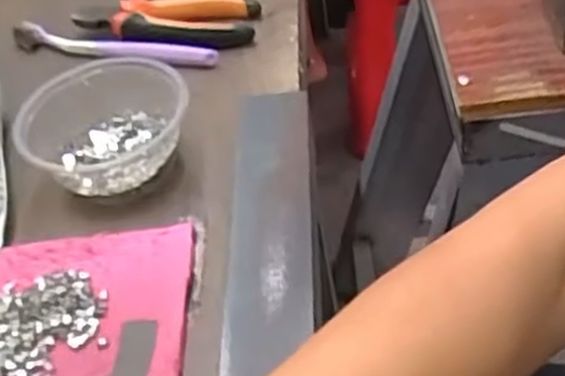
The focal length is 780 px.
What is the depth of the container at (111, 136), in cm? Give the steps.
Edges: (11, 128), (180, 128)
Actual size across the view ≈ 11.2 cm
Size in the image = 180 - 11 = 169 px
Depth = focal length · actual size / size in the image = 780 · 11.2 / 169 = 51.7 cm
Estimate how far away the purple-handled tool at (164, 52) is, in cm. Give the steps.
Edges: (14, 34), (218, 55)
Actual size across the view ≈ 16.4 cm
Size in the image = √((218 - 14)² + (55 - 34)²) = 205 px
Depth = focal length · actual size / size in the image = 780 · 16.4 / 205 = 62.4 cm
